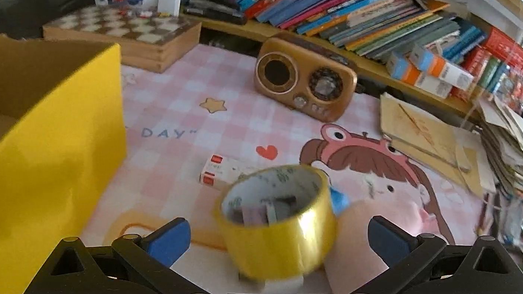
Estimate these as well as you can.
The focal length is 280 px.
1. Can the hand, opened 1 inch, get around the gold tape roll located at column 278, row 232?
No.
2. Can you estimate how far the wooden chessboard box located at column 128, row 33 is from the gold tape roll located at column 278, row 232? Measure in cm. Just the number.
38.2
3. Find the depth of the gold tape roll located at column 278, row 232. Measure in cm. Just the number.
15.4
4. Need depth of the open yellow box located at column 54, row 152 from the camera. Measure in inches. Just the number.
5.1
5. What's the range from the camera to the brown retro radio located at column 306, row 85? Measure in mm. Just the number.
361
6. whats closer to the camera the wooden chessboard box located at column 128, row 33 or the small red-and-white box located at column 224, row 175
small red-and-white box
